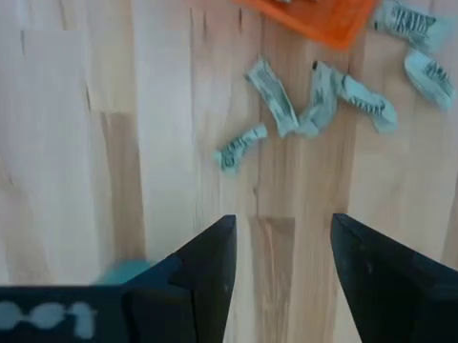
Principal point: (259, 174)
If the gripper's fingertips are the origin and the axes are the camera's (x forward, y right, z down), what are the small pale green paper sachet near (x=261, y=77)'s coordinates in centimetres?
12.0, -0.8, -9.1
